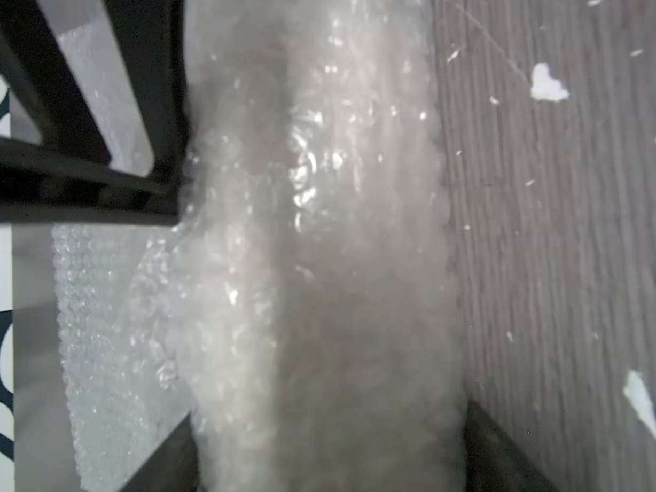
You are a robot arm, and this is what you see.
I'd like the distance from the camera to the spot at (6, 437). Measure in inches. about 16.6 in
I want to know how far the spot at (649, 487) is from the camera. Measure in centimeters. about 8.1 cm
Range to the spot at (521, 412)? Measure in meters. about 0.095 m
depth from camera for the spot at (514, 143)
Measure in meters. about 0.093 m
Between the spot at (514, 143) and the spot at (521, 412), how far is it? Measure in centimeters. about 6.5 cm
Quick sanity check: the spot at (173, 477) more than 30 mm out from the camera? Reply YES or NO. YES
